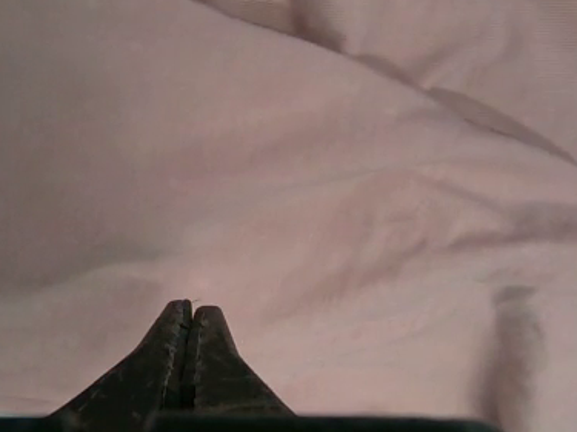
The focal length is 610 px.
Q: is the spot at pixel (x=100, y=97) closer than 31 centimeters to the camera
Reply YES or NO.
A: YES
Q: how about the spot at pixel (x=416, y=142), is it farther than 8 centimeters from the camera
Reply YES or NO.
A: YES
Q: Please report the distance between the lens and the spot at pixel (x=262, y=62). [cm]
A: Somewhere near 16.1 centimeters.
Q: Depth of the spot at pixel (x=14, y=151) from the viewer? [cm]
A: I'd estimate 15.4 centimeters.
